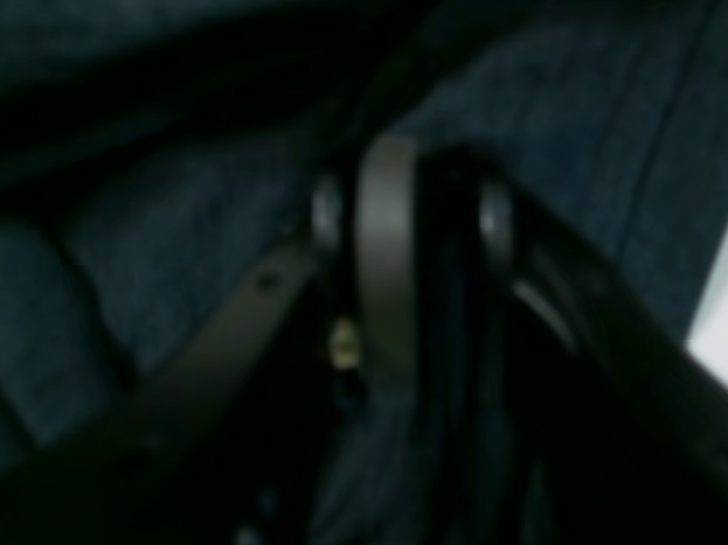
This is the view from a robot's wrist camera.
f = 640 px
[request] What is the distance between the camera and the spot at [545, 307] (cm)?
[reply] The camera is 8.2 cm from the spot at [545, 307].
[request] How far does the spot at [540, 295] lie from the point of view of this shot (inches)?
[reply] Somewhere near 3.3 in.
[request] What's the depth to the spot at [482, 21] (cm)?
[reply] About 11.5 cm.
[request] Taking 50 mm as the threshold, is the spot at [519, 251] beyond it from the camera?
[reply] yes
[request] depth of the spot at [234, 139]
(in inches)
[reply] Looks like 5.0 in.
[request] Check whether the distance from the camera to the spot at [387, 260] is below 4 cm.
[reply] no
